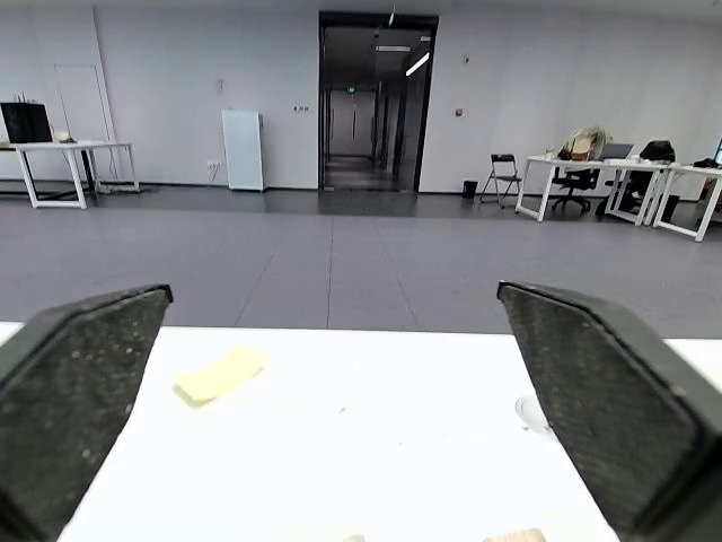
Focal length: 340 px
Q: So which is further, the spot at (151, 290) or the spot at (298, 409)?
A: the spot at (298, 409)
Q: Find the depth of the yellow sticky note at (220, 374).
A: around 35.2 centimetres
Q: From where the camera stands, is the spot at (256, 368) or the spot at (568, 329) closer?
A: the spot at (568, 329)
